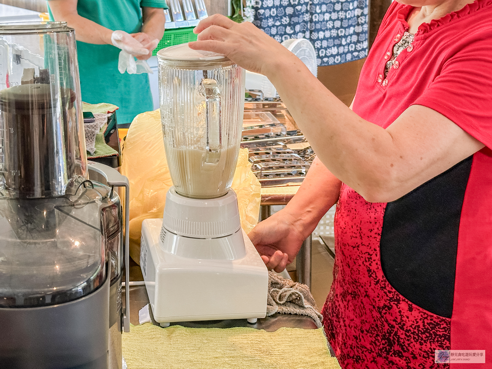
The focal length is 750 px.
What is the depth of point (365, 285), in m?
1.24
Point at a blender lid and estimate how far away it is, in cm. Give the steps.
Position in the image: (188, 54)
Edges: (158, 51), (228, 59)
Size in pixels = sqrt((228 - 158)^2 + (59 - 51)^2) = 70 px
Actual size: about 10.1 cm
Distance = focal length * actual size / size in pixels = 750 * 10.1 / 70 = 108.2 cm
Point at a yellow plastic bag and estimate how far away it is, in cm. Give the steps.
Position in the image: (159, 180)
Edges: (122, 164), (258, 204)
Size in pixels = sqrt((258 - 122)^2 + (204 - 164)^2) = 142 px
Actual size: about 27.0 cm
Distance = focal length * actual size / size in pixels = 750 * 27.0 / 142 = 142.6 cm
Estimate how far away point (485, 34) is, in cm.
103.6
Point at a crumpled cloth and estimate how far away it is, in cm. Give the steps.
Position in the image: (291, 299)
Edges: (268, 285), (322, 318)
Size in pixels = sqrt((322 - 268)^2 + (318 - 285)^2) = 63 px
Actual size: about 9.8 cm
Distance = focal length * actual size / size in pixels = 750 * 9.8 / 63 = 116.7 cm
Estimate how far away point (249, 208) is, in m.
1.45
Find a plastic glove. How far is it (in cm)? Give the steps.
Position in the image: (128, 44)
Edges: (111, 34), (147, 54)
Size in pixels = sqrt((147 - 111)^2 + (54 - 34)^2) = 41 px
Actual size: about 11.6 cm
Distance = focal length * actual size / size in pixels = 750 * 11.6 / 41 = 212.2 cm
